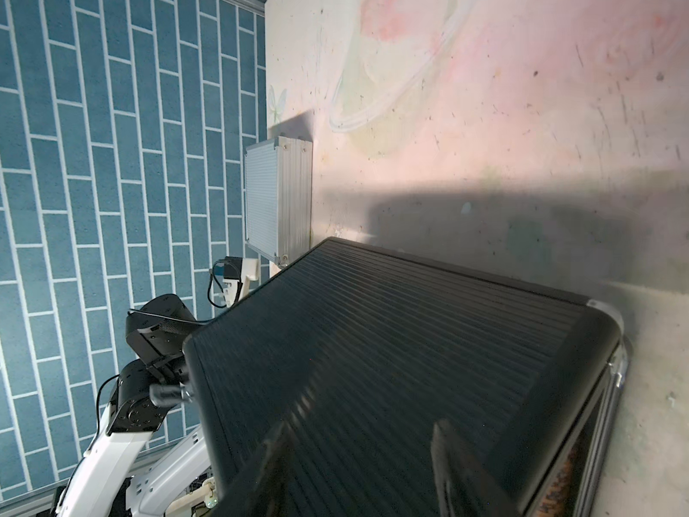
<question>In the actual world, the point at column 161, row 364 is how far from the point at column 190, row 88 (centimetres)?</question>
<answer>Approx. 54.4 centimeters</answer>
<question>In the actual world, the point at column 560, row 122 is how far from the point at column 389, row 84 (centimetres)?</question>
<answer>Approx. 20.2 centimeters</answer>
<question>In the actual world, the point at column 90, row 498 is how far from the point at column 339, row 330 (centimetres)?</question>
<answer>Approx. 44.9 centimeters</answer>
